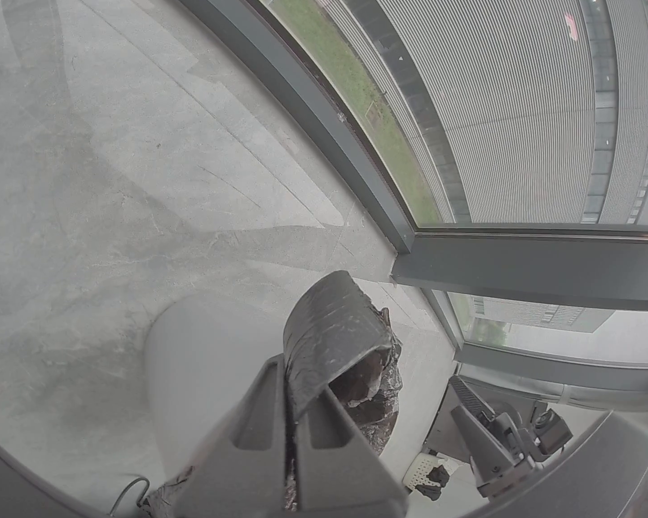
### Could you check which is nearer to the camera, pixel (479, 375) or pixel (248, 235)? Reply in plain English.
Pixel (248, 235), I think.

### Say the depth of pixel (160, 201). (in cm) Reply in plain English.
I'd estimate 24.0 centimetres.

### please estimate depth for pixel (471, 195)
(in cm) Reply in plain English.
Roughly 49.9 centimetres.

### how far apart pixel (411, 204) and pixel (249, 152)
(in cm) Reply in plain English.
I get 45.6 centimetres.

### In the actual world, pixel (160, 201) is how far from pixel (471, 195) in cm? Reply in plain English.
Best guess: 61.8 centimetres.

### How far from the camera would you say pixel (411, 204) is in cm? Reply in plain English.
Estimated at 61.1 centimetres.

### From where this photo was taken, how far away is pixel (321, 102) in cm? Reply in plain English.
Looks like 36.1 centimetres.

